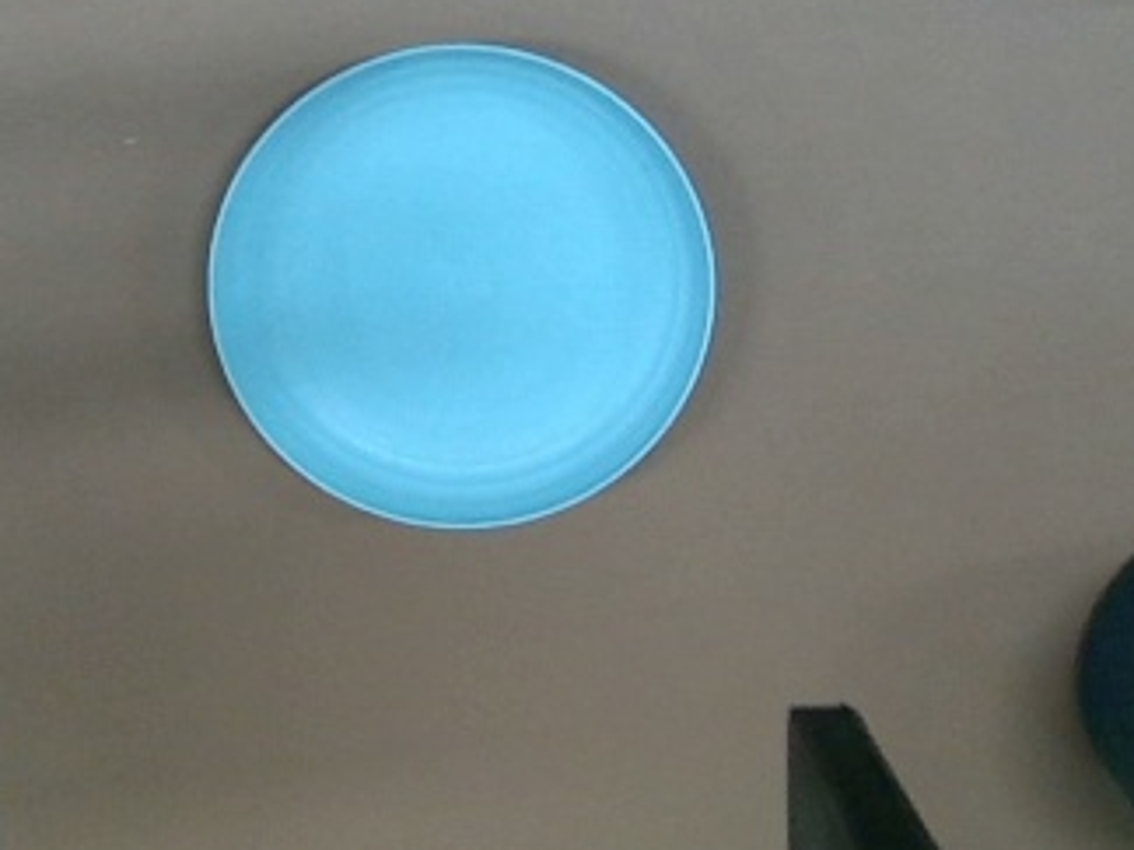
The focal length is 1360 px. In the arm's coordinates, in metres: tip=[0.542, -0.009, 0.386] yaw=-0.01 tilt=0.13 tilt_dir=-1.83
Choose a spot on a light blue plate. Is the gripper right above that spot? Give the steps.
Light blue plate: pixel (463, 267)
Spot straight below the gripper: (478, 154)
Offset right in the image ≈ -0.007 m
Offset up in the image ≈ -0.046 m
Image right, in the arm's axes = (cos(yaw), sin(yaw)) = (cos(-0.01), sin(-0.01)) = (1.000, -0.010)
Image up, in the arm's axes = (-sin(yaw), cos(yaw)) = (0.010, 1.000)
Move = offset right × image right + offset up × image up = -0.007 × (1.000, -0.010) + (-0.046) × (0.010, 1.000) = (-0.007, -0.046) m
Target = tip + move = (0.542, -0.009) + (-0.007, -0.046) = (0.535, -0.055) m
Distance to move = √((-0.007)² + (-0.046)²) = 0.047 m
Lined up (within 0.02 m)? 0.047 ≥ 0.02, so no
